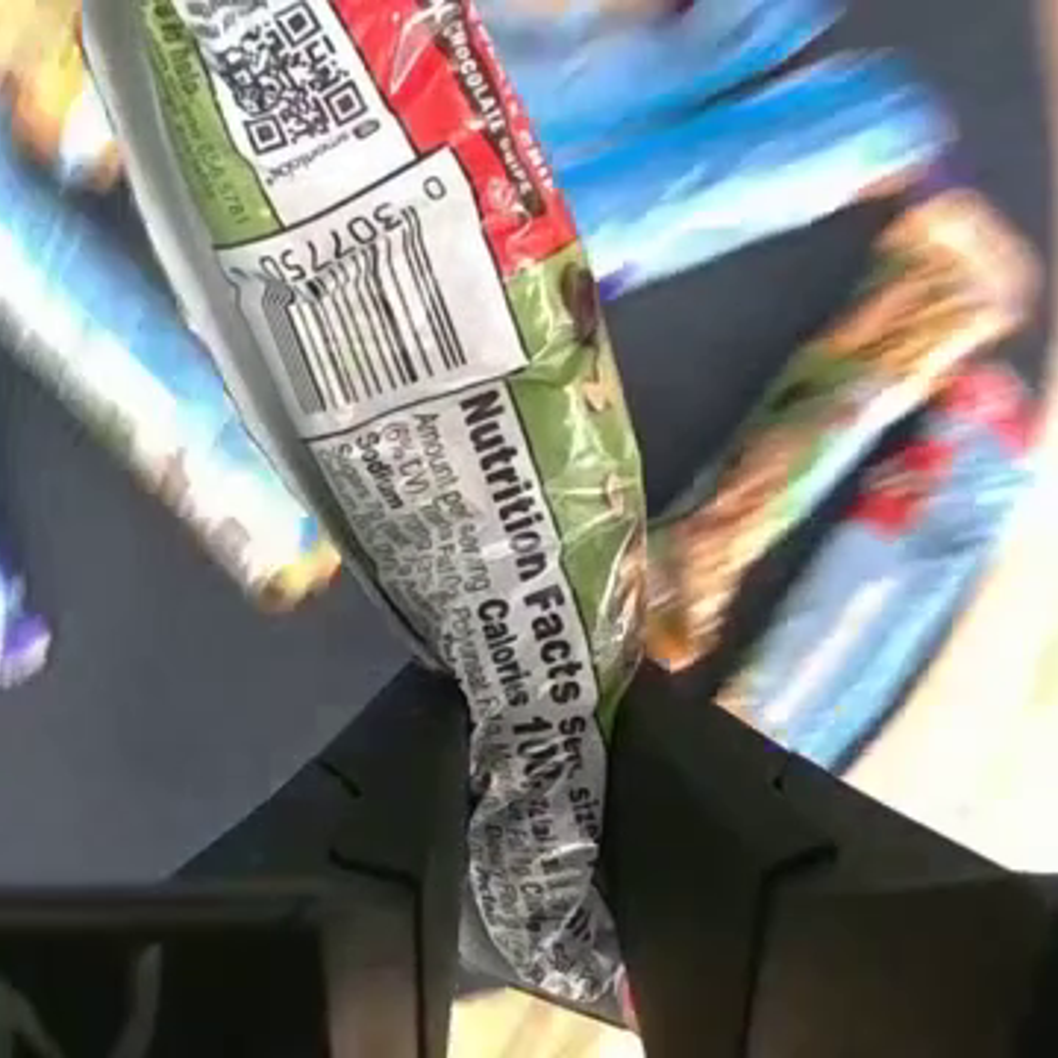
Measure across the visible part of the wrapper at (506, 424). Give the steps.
Real span ≈ 2.6 cm
Edges: (334, 505), (617, 373)
Apparent span = √((617 - 334)² + (505 - 373)²) = 312 px
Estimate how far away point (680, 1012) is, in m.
0.08
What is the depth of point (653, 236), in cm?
21.6
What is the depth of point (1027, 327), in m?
0.25
